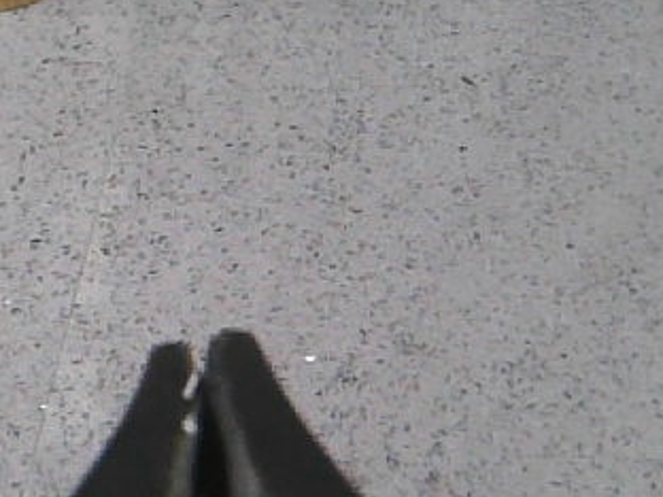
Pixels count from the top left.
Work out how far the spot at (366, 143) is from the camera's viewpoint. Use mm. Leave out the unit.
366
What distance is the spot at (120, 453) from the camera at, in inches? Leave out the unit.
3.5
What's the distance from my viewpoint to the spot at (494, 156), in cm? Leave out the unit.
37.3
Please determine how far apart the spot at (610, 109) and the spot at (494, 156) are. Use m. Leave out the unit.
0.054
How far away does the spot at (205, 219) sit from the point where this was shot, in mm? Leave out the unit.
335
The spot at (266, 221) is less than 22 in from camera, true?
yes
